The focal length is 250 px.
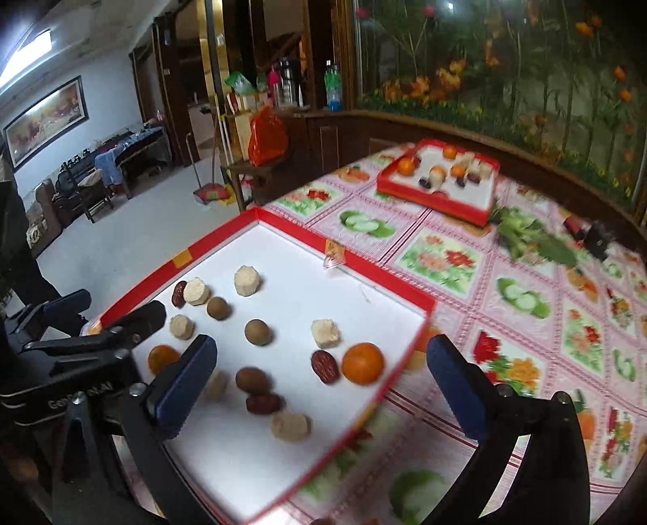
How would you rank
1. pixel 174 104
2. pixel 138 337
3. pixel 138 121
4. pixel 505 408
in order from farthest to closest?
1. pixel 138 121
2. pixel 174 104
3. pixel 138 337
4. pixel 505 408

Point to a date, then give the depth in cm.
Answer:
[324,366], 18.2 cm

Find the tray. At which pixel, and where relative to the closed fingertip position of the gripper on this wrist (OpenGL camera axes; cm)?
[294, 230], offset (-3.2, 8.1, -17.5)

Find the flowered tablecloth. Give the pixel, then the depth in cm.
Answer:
(525,303), 22.1 cm

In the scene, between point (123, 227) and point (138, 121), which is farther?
point (138, 121)

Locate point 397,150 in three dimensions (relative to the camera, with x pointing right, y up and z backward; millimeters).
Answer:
(198, 300, -574)

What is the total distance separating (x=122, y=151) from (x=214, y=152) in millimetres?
1730

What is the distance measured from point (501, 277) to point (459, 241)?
0.08 metres

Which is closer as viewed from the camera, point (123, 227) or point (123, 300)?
point (123, 300)

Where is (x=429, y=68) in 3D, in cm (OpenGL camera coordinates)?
(53.2, 97.3, -83.9)

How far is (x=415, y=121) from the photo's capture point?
1.02m

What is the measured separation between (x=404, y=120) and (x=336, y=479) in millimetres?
1340

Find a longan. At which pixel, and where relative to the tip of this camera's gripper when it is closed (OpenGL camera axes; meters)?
[257,331], offset (-0.055, -0.019, -0.075)

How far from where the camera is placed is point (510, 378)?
6.51 inches

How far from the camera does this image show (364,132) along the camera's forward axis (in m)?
1.24

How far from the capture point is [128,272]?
1.46m

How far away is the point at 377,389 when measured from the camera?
0.18 metres

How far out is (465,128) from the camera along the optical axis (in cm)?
93.2

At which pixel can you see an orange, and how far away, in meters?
(362, 362), 0.169 meters

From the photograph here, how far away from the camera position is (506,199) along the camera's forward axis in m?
0.39

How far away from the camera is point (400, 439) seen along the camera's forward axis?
0.15m

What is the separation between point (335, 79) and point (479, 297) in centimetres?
137.8
